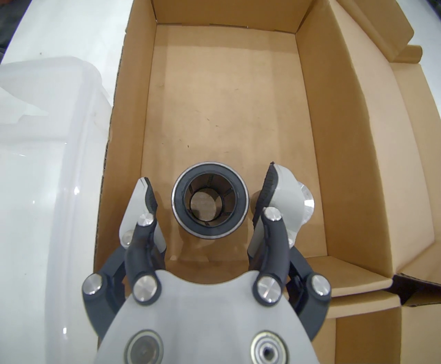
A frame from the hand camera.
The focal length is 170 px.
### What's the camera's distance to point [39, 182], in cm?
17.3

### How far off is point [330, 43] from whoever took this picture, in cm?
17.2

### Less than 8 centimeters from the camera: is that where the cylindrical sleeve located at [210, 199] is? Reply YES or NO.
NO

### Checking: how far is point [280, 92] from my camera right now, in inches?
8.3

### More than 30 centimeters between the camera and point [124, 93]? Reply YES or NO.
NO

